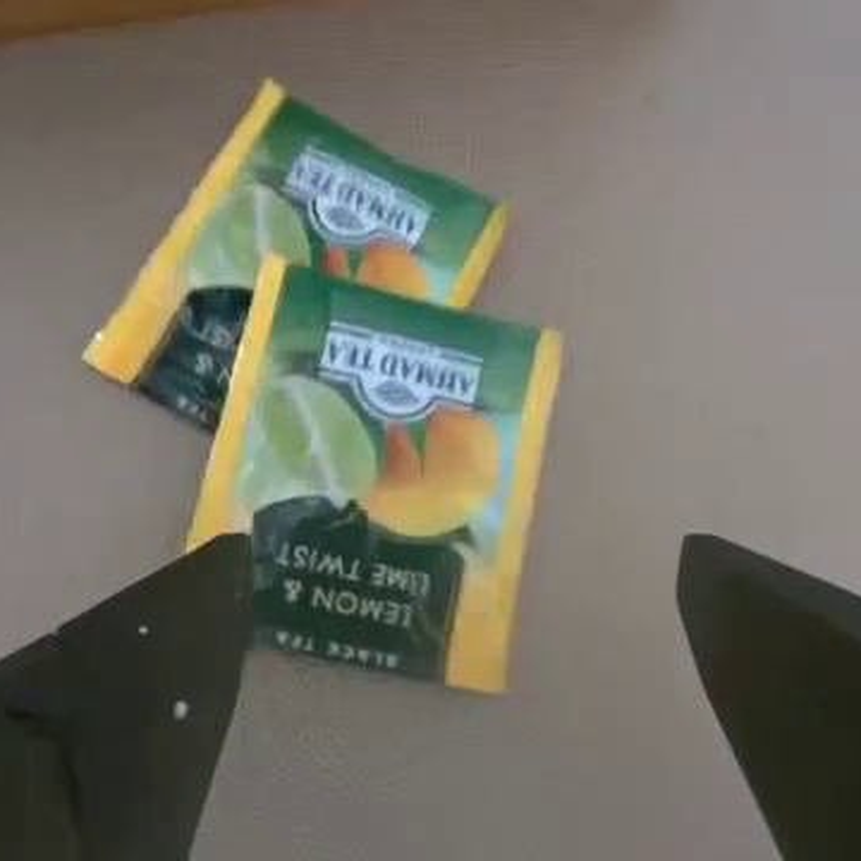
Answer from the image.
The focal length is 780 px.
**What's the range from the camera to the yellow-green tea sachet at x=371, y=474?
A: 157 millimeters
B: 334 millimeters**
A: 157 millimeters

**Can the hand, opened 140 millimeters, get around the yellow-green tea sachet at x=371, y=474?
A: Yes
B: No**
A: Yes

